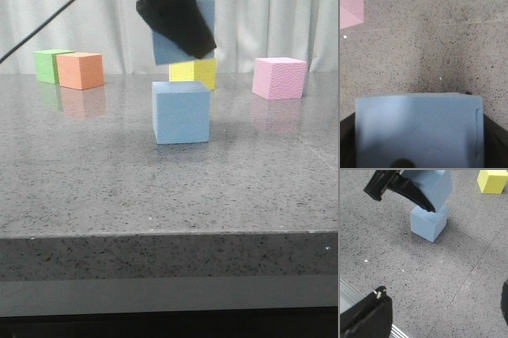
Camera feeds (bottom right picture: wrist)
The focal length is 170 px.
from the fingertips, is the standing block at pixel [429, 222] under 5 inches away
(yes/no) no
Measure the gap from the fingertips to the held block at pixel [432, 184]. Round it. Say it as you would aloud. eight inches
